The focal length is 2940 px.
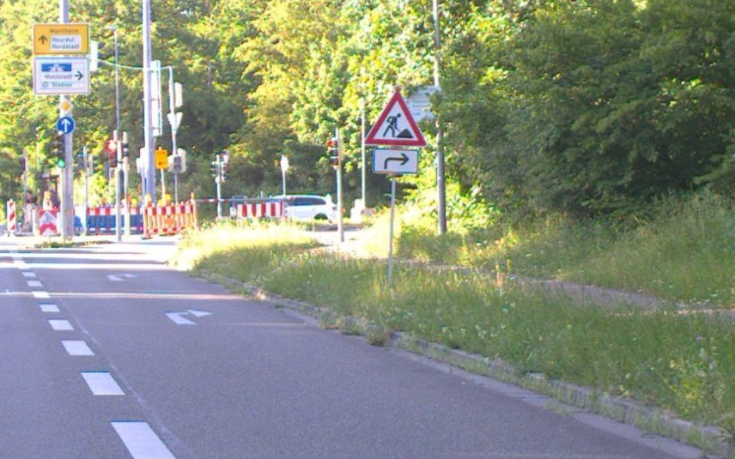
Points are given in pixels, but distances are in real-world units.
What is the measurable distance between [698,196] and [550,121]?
11.0 feet

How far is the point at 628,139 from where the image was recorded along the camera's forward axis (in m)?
50.7

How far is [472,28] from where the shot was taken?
62415 millimetres

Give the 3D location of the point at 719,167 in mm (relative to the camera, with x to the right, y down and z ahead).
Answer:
(6046, -1053, 50884)

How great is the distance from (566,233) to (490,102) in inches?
133

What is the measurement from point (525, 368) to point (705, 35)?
25092 mm

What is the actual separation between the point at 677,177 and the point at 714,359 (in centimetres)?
3083

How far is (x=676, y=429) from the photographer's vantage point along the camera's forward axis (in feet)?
64.3

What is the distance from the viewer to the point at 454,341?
30.5 meters

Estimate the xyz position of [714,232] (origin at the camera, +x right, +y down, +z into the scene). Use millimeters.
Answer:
(4959, 39, 42296)

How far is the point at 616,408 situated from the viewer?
71.3 ft

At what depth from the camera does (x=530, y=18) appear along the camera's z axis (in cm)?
5662

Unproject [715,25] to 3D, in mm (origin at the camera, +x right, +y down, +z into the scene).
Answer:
(5924, -3458, 50448)

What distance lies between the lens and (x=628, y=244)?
5037 cm

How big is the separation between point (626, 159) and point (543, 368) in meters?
25.9

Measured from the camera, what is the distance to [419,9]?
62102mm

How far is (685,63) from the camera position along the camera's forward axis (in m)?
50.7
